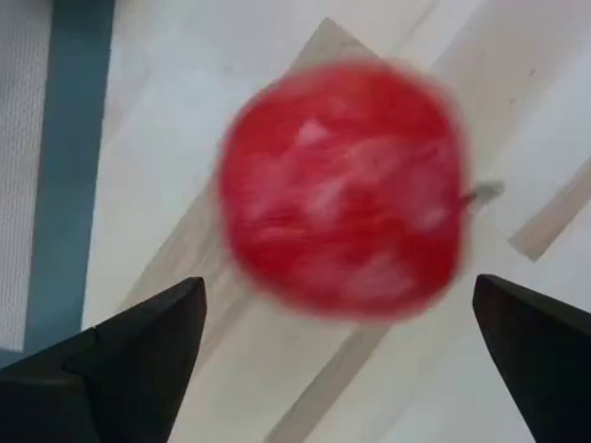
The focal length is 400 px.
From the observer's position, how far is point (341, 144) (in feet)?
0.337

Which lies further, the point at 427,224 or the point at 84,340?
the point at 427,224

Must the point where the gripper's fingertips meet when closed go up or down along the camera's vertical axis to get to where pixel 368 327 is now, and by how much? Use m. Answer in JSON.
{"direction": "down", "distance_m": 0.027}

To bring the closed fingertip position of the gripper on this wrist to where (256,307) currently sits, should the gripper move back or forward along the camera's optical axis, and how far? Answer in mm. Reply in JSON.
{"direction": "forward", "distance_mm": 67}

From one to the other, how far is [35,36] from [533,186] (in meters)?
0.215

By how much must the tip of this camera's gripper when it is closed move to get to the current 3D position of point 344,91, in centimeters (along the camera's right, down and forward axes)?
(0.1, -5.6, 0.0)

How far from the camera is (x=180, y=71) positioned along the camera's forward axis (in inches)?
6.44

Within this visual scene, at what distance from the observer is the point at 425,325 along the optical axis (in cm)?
17.4

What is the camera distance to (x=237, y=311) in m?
0.177

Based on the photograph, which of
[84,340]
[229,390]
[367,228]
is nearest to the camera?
[84,340]

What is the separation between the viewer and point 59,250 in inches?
6.89

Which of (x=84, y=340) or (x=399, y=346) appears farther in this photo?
(x=399, y=346)

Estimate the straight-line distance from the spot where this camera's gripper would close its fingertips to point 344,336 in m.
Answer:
0.075

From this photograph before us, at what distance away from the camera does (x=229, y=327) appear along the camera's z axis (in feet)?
0.583

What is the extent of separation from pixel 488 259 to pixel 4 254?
0.693 ft

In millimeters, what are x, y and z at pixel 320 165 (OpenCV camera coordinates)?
(6, -14, 102)

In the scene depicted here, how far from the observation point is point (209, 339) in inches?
7.04

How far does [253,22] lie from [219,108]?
0.036 meters

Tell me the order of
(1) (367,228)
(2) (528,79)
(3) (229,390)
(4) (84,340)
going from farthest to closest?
(3) (229,390), (2) (528,79), (1) (367,228), (4) (84,340)

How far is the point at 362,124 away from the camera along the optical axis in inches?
4.10

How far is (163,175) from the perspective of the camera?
16.9 centimetres

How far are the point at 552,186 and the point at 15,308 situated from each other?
240 millimetres

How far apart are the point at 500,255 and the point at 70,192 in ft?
0.611

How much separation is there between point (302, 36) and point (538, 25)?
0.309ft

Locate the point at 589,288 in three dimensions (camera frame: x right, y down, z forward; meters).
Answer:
(0.128, 0.029, 0.169)

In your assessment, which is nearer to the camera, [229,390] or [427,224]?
[427,224]

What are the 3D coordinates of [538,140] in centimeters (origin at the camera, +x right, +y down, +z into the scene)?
(10.0, -3.3, 16.2)
